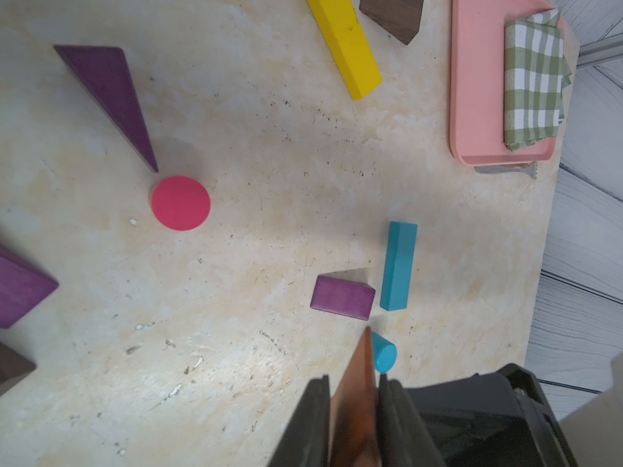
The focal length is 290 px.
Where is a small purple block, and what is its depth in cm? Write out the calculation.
Position in the image: (340, 297)
Edge pixels: (313, 290), (372, 303)
Size in the image = √((372 − 313)² + (303 − 290)²) = 60 px
True size ≈ 6.0 cm
Distance = focal length × true size ÷ size in the image = 290 × 6.0 ÷ 60 = 29.0 cm
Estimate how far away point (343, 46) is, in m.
0.236
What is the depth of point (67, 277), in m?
0.163
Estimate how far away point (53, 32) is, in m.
0.149
